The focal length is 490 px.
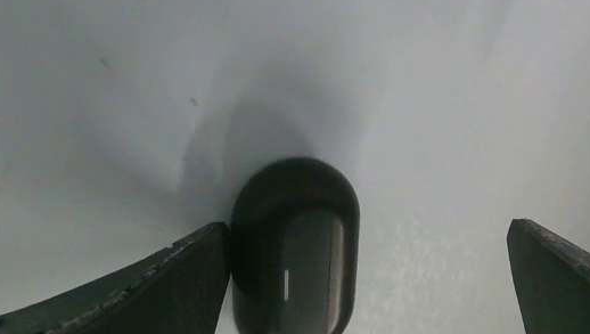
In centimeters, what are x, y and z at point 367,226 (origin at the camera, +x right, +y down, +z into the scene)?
(2.6, 2.1, 17.3)

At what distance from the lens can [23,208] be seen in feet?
0.442

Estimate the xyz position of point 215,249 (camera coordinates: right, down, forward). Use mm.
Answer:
(-21, 23, 141)

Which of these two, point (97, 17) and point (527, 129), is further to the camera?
point (527, 129)

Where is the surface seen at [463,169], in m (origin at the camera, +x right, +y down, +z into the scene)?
(0.064, 0.001, 0.181)

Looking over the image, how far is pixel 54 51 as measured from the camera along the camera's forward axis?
0.127 metres

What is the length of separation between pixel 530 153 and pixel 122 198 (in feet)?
0.498

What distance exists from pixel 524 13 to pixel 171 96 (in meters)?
0.126

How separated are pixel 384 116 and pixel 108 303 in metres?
0.103

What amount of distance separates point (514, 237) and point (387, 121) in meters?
0.056

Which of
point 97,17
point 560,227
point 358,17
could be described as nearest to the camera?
point 97,17

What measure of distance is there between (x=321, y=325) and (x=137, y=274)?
0.066 metres

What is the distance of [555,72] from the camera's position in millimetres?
183

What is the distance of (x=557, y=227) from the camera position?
21.0cm

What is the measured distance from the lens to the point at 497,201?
19.1cm

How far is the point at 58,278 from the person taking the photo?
143 mm

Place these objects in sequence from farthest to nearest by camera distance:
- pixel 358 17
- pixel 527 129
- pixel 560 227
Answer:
pixel 560 227, pixel 527 129, pixel 358 17

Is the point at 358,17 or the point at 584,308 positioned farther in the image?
the point at 358,17

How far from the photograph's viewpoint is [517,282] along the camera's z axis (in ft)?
0.433

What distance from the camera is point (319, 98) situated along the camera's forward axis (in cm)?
15.3

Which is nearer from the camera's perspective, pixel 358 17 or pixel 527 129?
pixel 358 17

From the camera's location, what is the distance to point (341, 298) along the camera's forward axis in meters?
0.152

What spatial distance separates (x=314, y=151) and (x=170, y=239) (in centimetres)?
5.0
